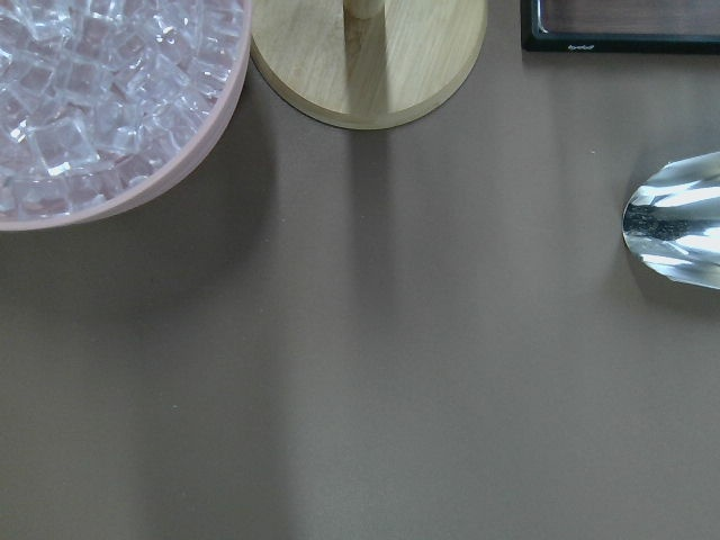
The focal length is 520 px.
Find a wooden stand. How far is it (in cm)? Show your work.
Pixel: (361, 64)
Edge pixels: (257, 64), (473, 64)
Size in the image = 473 - 257 = 216 px
True size ≈ 13.2 cm
Distance from the camera = focal length · true size / size in the image = 520 · 13.2 / 216 = 31.8 cm
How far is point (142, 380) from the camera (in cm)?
31.0
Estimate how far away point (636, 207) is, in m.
0.322
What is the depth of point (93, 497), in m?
0.306
